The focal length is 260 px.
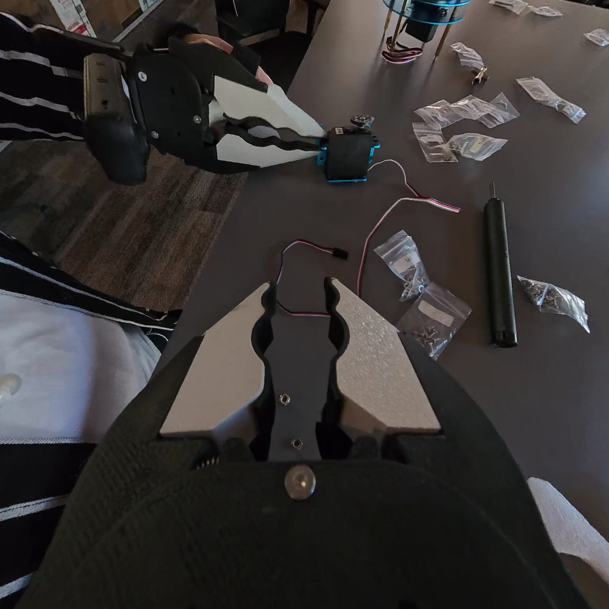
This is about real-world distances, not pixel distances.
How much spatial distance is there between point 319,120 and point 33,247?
1.848 metres

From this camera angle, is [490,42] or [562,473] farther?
[490,42]

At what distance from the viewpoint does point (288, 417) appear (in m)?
0.178

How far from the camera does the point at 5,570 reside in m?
0.144

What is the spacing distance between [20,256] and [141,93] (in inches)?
6.55

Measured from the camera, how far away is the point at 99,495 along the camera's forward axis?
5.2 centimetres

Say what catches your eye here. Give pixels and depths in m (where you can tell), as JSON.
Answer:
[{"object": "clear bag", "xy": [404, 260]}, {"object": "table", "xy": [296, 211], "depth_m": 0.254}]

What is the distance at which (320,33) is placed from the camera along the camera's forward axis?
1.323ft

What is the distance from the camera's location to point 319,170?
0.278 metres

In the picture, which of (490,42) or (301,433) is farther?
(490,42)

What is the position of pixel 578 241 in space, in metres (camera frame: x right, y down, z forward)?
(0.285, -0.065, 0.265)

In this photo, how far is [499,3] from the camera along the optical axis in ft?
1.636

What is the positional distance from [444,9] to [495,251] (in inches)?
13.98

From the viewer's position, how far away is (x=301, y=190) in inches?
10.46

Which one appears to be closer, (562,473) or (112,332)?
(562,473)

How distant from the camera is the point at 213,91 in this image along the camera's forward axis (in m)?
0.205

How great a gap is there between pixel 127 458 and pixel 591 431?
0.952ft

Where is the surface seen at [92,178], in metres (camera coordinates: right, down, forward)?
(-1.346, -0.800, 1.622)
